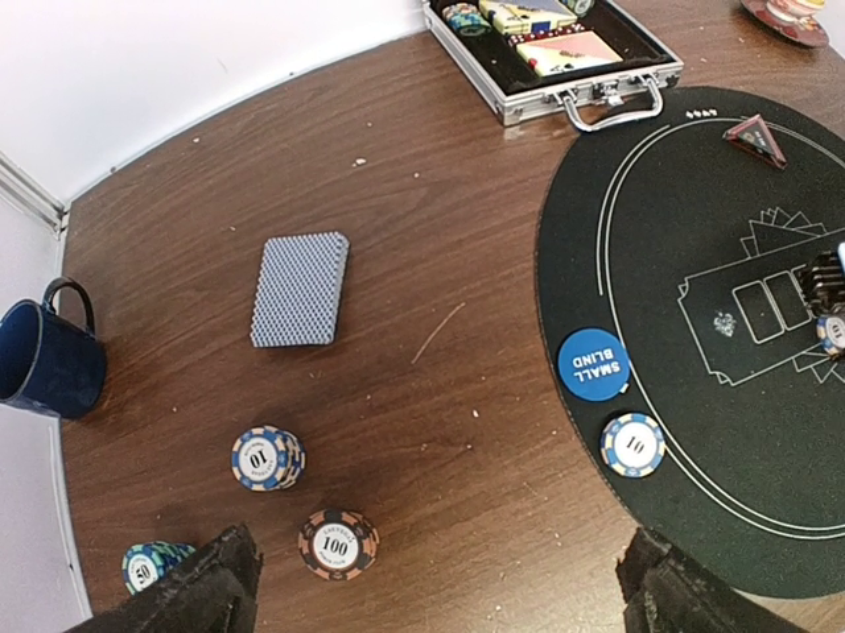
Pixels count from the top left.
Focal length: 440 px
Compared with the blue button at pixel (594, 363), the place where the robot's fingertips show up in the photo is lower.
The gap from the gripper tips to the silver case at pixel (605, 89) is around 39.7 cm.
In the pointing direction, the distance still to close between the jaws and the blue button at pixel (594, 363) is 18.1 cm.
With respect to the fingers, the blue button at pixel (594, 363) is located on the right.
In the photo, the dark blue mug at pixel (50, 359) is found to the left of the gripper.
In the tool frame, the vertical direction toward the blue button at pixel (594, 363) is down.
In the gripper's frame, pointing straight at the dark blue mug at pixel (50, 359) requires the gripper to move down.
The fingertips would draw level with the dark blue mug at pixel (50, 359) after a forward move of 15.8 cm.
